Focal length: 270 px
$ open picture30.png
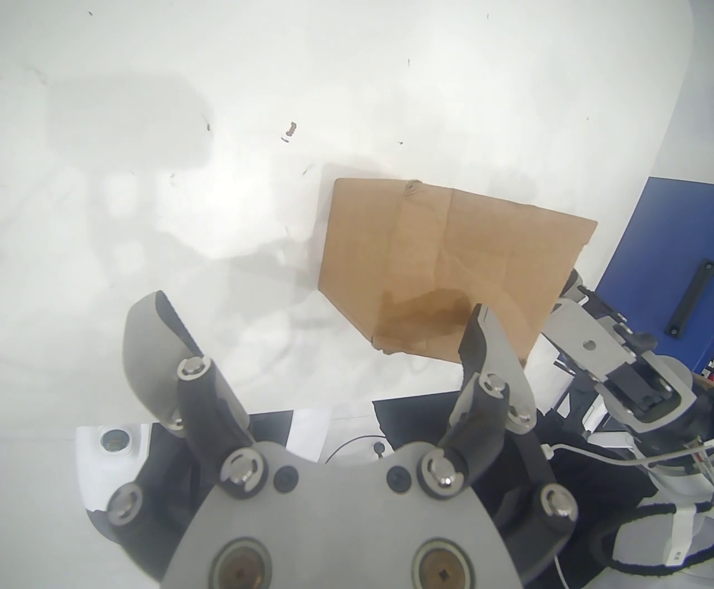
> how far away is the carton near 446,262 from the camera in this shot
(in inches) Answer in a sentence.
The depth of the carton near 446,262 is 4.5 in.
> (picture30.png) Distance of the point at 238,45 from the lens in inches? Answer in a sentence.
The scene depth at the point at 238,45 is 5.0 in.
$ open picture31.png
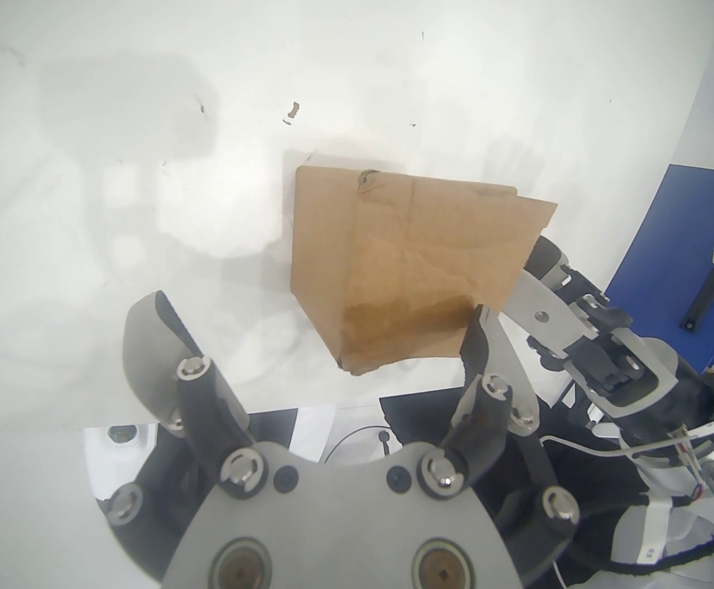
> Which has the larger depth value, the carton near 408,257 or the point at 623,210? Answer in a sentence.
For the carton near 408,257 versus the point at 623,210, the deeper object is the point at 623,210.
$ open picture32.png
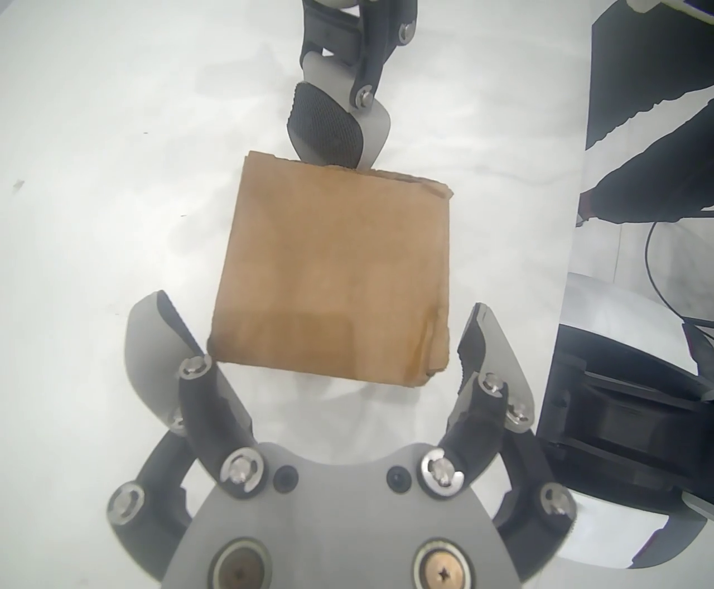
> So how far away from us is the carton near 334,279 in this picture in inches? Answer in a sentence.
From where the picture was taken, the carton near 334,279 is about 4.3 in away.
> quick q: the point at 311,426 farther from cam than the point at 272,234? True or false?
True.
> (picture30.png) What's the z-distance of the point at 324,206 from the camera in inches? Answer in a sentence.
The distance from the camera to the point at 324,206 is 7.0 in.
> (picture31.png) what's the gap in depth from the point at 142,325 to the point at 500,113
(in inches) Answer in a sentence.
Seen from the camera, the point at 500,113 lies further off than the point at 142,325 by about 4.3 in.
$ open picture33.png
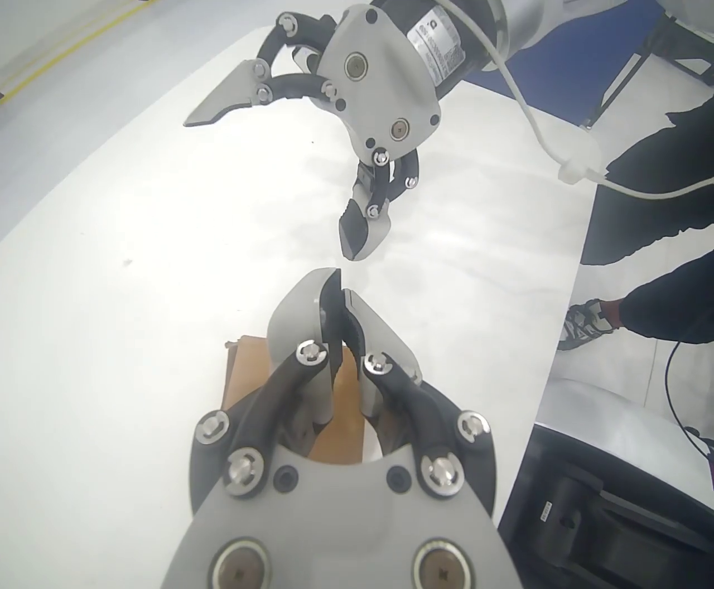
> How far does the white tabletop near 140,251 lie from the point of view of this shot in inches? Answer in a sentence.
In camera coordinates, the white tabletop near 140,251 has a depth of 11.0 in.
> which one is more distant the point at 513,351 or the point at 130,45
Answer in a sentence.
Of the point at 513,351 and the point at 130,45, the camera is farther from the point at 130,45.
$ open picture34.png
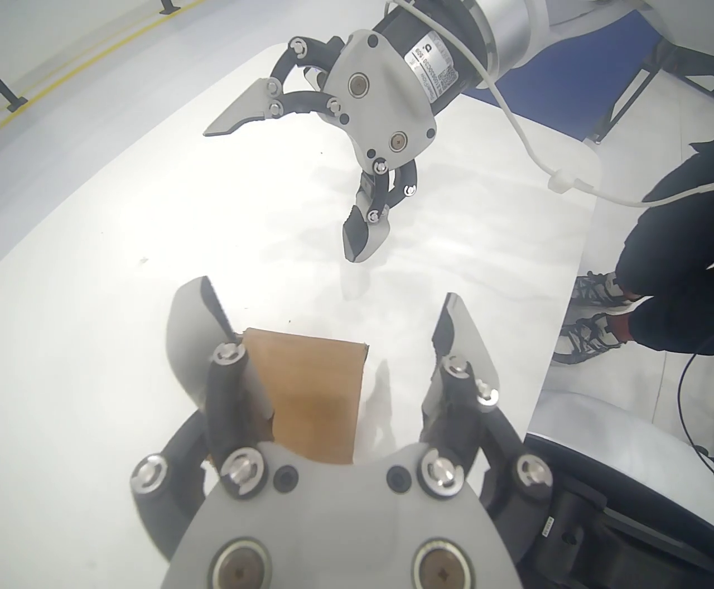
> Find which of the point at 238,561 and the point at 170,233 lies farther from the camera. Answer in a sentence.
Out of the point at 238,561 and the point at 170,233, the one further from the camera is the point at 170,233.
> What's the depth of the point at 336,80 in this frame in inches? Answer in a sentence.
The camera sees the point at 336,80 at a depth of 5.6 in.
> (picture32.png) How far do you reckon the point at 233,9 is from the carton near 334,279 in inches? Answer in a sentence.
A string stretched from the point at 233,9 to the carton near 334,279 would measure 11.4 in.
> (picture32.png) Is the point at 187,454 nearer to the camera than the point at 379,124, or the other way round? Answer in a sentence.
Checking the point at 379,124 against the point at 187,454, the one with less depth is the point at 187,454.
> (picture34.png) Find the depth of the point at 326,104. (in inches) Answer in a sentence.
The estimated depth of the point at 326,104 from the camera is 5.8 in.
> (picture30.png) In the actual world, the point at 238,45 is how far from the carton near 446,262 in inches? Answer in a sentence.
Between the point at 238,45 and the carton near 446,262, the distance is 5.9 in.
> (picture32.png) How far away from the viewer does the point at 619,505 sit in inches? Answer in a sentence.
The camera is separated from the point at 619,505 by 18.5 in.
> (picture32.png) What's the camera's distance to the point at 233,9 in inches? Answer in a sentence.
The estimated depth of the point at 233,9 from the camera is 8.6 in.
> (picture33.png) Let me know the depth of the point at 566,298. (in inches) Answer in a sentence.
The point at 566,298 is at a depth of 10.2 in.
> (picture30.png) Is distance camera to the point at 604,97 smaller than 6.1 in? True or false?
False.
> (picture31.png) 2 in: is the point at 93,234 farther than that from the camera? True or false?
True.
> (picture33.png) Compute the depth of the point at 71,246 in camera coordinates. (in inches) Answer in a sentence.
The point at 71,246 is at a depth of 11.1 in.
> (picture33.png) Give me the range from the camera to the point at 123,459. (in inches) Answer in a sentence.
The point at 123,459 lies at roughly 8.2 in from the camera.
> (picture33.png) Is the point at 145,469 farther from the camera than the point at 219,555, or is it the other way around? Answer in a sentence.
Of the point at 145,469 and the point at 219,555, the more distant from the viewpoint is the point at 145,469.
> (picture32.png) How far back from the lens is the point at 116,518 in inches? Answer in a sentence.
The distance between the lens and the point at 116,518 is 2.2 in.
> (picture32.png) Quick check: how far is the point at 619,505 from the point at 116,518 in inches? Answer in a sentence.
A straight line from the point at 619,505 to the point at 116,518 would be 32.4 in long.
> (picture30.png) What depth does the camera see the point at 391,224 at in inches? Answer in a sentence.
Seen from the camera, the point at 391,224 lies at a depth of 4.4 in.
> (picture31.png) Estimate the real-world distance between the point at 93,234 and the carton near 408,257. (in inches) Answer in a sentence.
The distance separating the point at 93,234 and the carton near 408,257 is roughly 5.9 in.
